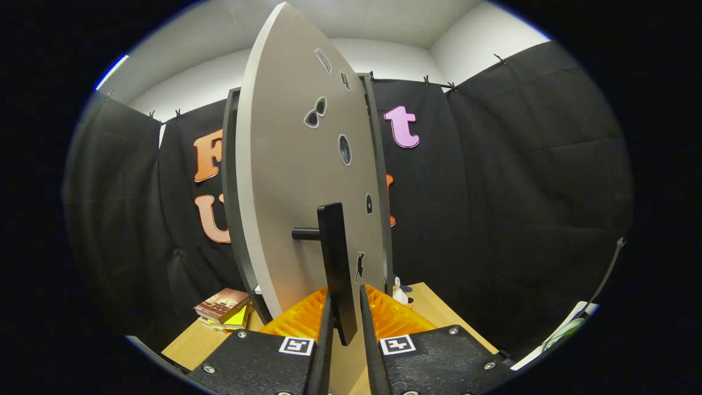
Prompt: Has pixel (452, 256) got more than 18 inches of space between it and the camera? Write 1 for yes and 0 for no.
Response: 1

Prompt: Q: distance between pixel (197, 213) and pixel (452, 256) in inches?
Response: 49.6

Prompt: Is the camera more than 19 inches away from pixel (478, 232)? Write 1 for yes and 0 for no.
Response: 1

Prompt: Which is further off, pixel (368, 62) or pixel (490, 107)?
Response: pixel (368, 62)

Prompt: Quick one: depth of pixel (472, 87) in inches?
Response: 26.8

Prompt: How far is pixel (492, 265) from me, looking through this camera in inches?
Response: 27.7

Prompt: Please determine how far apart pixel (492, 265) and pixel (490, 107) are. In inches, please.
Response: 33.0

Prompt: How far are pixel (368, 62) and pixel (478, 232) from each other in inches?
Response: 50.4

